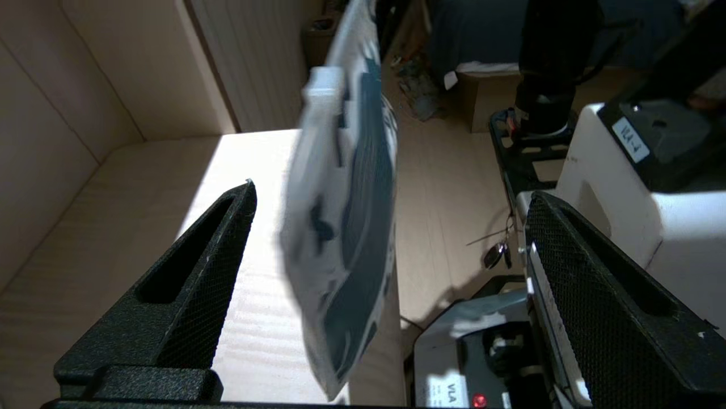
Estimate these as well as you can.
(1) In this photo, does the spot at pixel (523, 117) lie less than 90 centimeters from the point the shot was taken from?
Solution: Yes
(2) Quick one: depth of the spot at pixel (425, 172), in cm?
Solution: I'd estimate 149.1 centimeters.
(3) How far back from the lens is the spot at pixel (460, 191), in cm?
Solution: Looks like 141.3 centimeters.
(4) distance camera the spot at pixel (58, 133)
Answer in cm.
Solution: Approximately 40.5 centimeters.
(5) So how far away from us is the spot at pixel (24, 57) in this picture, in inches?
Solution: The depth is 14.4 inches.
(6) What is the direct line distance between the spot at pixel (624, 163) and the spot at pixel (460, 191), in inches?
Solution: Approximately 46.3 inches.
